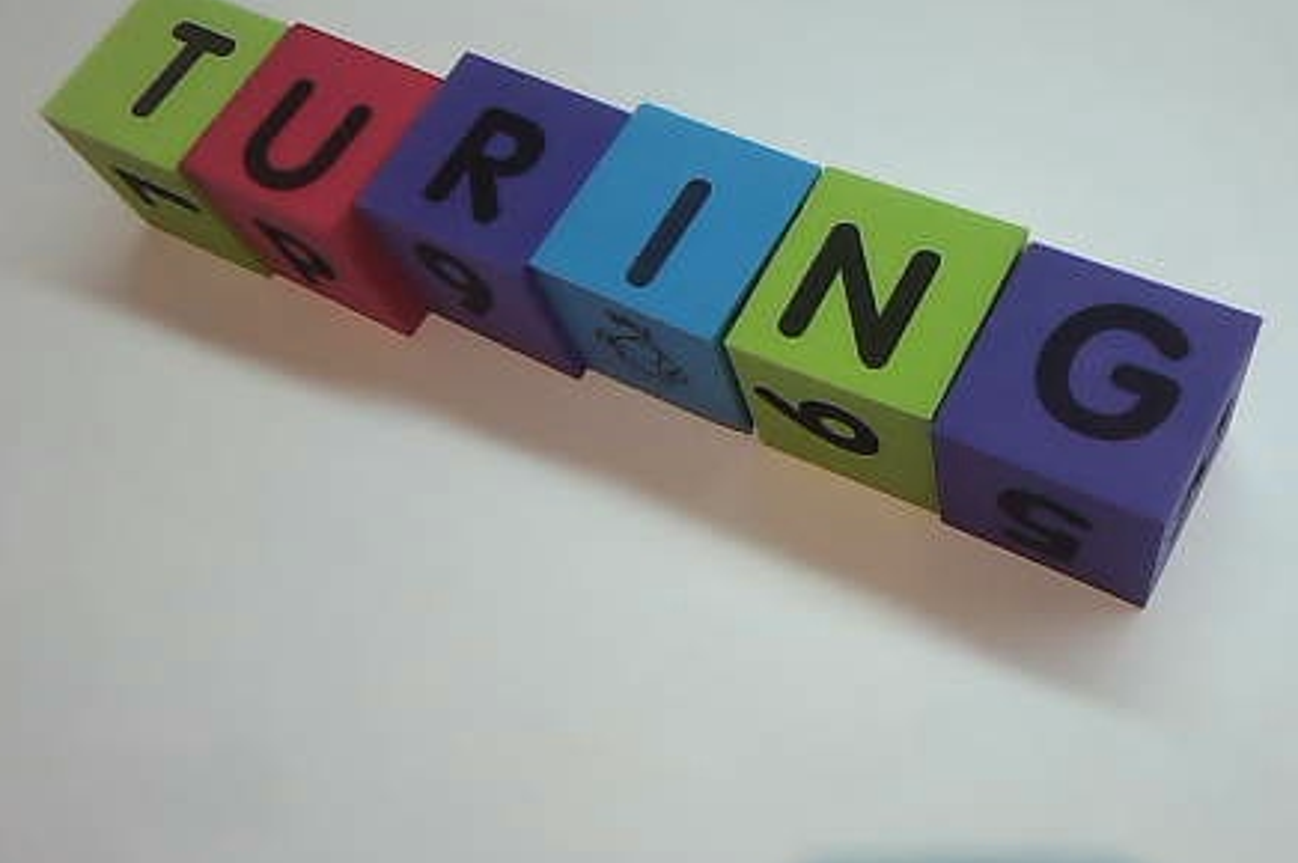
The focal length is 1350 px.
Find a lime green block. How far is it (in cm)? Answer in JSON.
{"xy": [864, 313], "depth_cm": 29.1}
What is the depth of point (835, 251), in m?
0.30
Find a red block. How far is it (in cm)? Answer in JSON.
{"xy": [328, 105], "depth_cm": 34.4}
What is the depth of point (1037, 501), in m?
0.28
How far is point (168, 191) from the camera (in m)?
0.36
